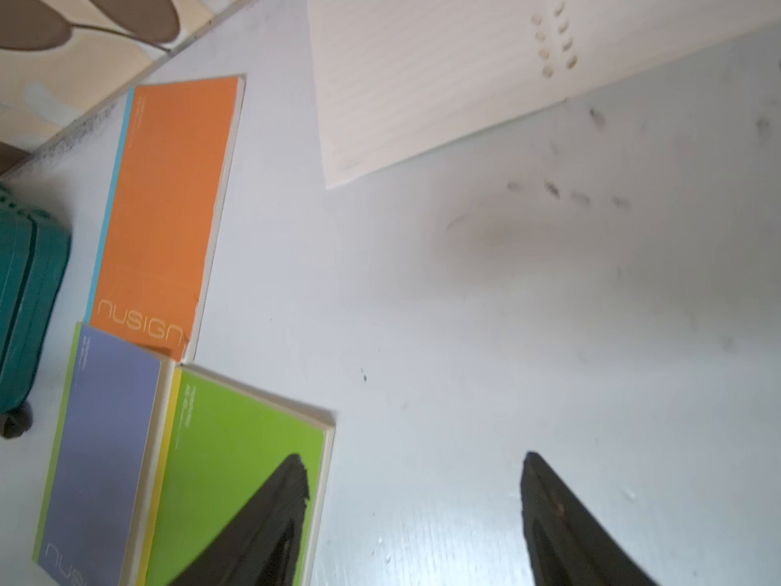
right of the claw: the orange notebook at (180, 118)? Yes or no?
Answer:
no
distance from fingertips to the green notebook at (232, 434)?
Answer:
~18.5 cm
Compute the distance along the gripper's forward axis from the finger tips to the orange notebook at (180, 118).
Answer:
~25.2 cm
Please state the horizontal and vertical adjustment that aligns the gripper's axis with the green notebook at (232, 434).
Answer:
12.0 cm to the left, 9.9 cm down
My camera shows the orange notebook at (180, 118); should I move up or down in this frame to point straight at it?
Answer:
up
